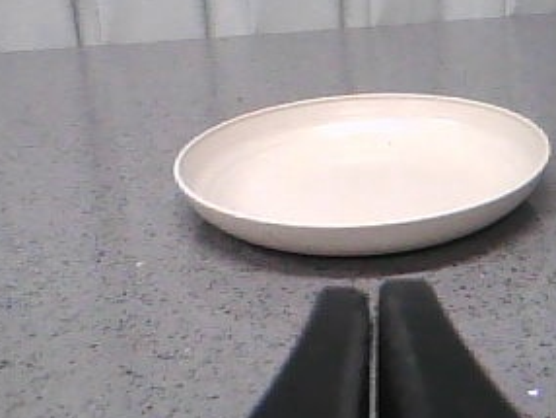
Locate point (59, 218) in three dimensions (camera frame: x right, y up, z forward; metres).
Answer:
(-0.117, -0.004, 0.537)

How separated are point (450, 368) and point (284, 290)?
0.339 meters

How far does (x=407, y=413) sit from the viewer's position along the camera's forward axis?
0.089 meters

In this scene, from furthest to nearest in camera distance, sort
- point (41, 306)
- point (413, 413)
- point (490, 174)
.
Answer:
point (490, 174), point (41, 306), point (413, 413)

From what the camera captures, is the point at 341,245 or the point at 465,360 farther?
the point at 341,245

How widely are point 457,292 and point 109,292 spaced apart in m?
0.156

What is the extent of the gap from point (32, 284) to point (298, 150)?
0.173m

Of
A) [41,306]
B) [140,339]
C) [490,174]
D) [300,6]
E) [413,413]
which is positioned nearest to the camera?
[413,413]

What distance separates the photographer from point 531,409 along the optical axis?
336 millimetres

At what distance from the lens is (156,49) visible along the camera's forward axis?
0.898 meters

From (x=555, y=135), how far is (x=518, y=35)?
0.282 metres

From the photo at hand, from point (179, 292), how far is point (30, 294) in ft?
0.229

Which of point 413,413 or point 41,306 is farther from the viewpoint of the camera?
point 41,306

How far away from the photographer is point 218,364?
0.384 meters

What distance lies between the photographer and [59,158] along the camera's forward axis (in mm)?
629

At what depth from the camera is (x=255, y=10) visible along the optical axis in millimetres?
915

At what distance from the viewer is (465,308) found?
0.401 m

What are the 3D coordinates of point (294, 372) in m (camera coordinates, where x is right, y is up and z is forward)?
(0.002, -0.016, 0.095)

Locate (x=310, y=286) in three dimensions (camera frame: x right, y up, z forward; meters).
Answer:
(0.015, -0.034, 0.433)

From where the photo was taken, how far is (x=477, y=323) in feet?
1.281

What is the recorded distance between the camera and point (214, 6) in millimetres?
926

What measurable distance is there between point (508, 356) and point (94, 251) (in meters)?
0.220
